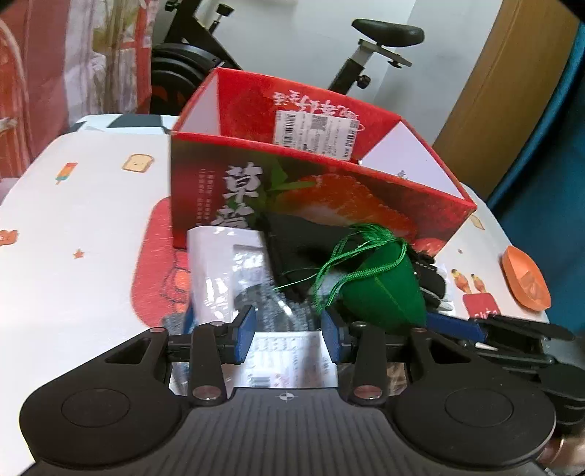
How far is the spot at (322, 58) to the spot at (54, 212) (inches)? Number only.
44.2

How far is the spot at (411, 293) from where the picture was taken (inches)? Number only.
6.7

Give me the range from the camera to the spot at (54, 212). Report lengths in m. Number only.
0.238

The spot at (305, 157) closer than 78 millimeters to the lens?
Nope

